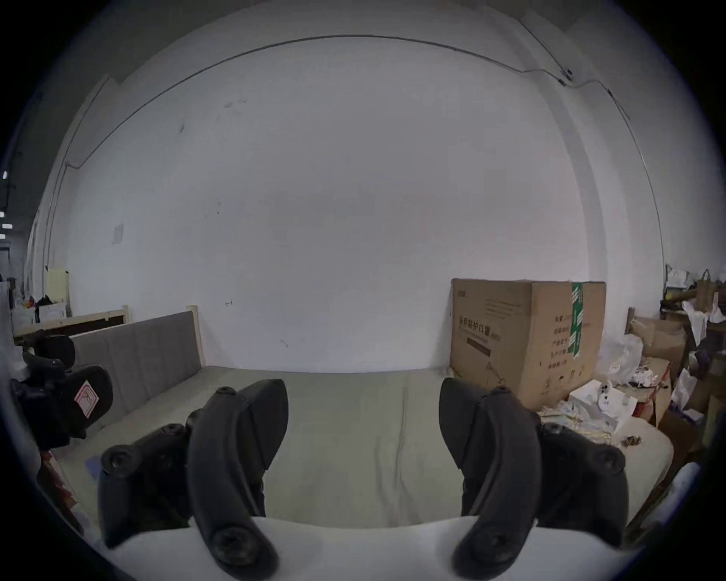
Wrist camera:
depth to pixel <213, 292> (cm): 107.3
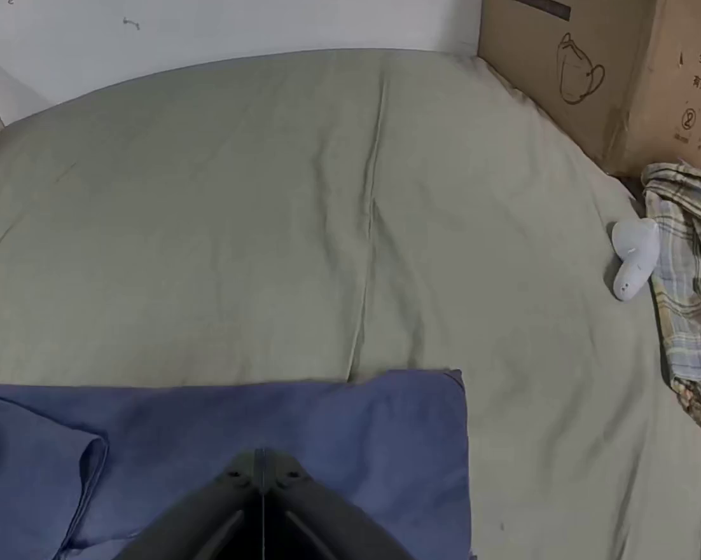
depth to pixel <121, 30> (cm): 68.4
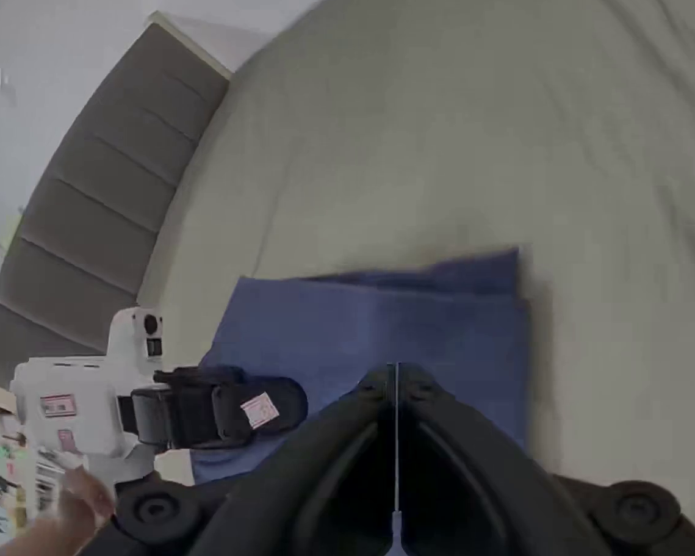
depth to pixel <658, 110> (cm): 16.9
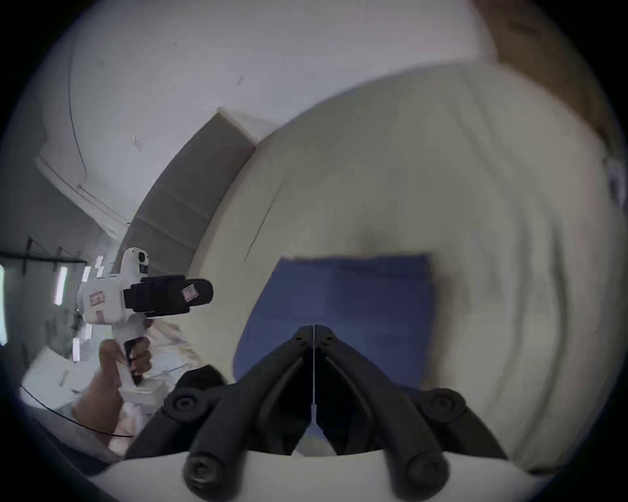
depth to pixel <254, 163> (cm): 80.2
